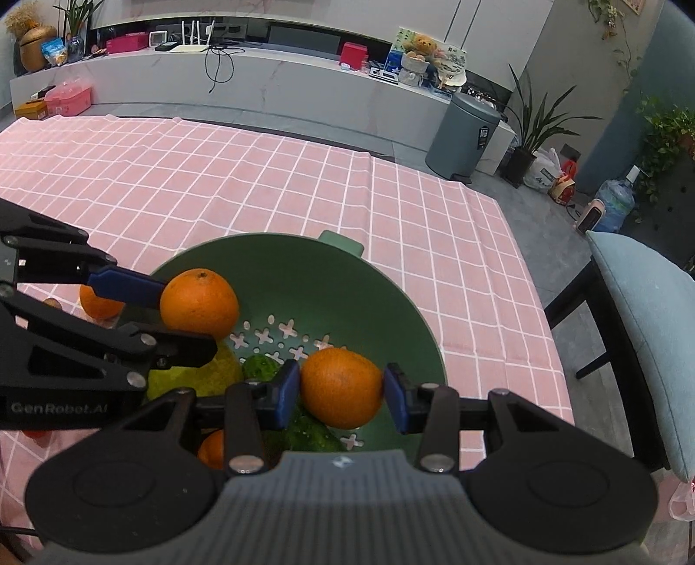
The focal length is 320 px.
Query: I need the actual distance from the spot at pixel (548,122) to the spot at pixel (309,59), not the on-screen one.
Result: 1.32 meters
Query: What is the depth value of the spot at pixel (586,320)?
Result: 1.06 meters
Query: What's the depth to the spot at pixel (548,122)?
Result: 1.34 meters
Query: distance between the spot at pixel (110,87) and the spot at pixel (524,209)?
Result: 2.45 meters
Query: Tell me the distance from the camera to the spot at pixel (524,209).
Result: 1.52 meters
Query: Given 1.1 meters, is the spot at pixel (257,98) nearer the camera than that?
Result: No
Query: Hey, which is nearer the camera, the spot at pixel (110,87) or the spot at pixel (468,242)?
Result: The spot at pixel (468,242)
Query: Let me know the depth of the spot at pixel (309,59).
Result: 1.32 meters
